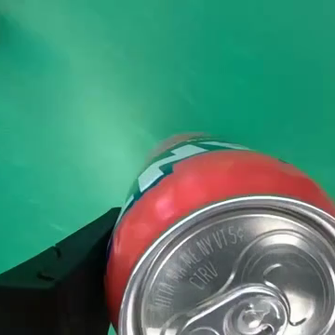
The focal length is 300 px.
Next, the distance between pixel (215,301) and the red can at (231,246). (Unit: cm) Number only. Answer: 1.2
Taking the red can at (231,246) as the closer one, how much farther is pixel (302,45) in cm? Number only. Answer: 16.4
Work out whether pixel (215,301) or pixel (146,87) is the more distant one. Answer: pixel (146,87)
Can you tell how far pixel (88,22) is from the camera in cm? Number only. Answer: 24.0
